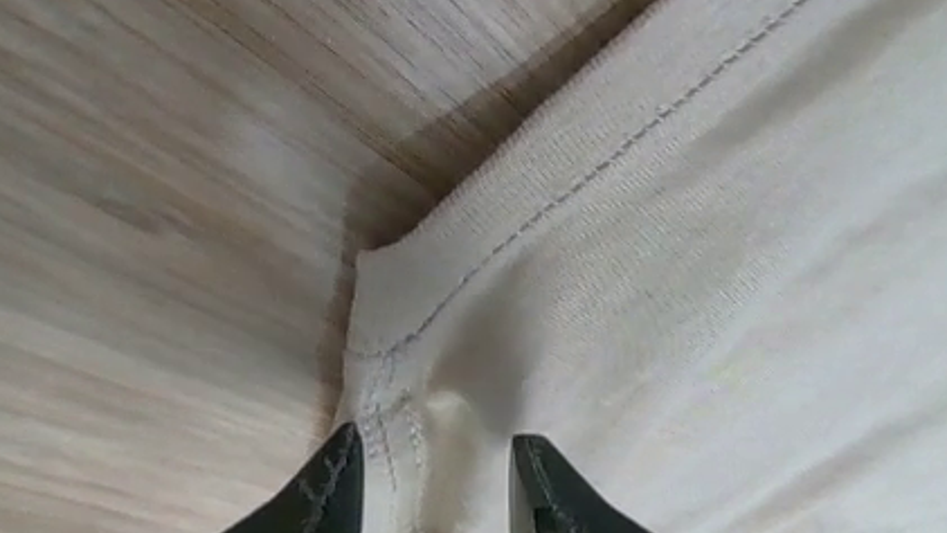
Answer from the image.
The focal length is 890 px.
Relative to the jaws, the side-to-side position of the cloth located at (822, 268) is 7.5 centimeters to the right.
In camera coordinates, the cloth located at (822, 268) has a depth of 17.3 centimeters.
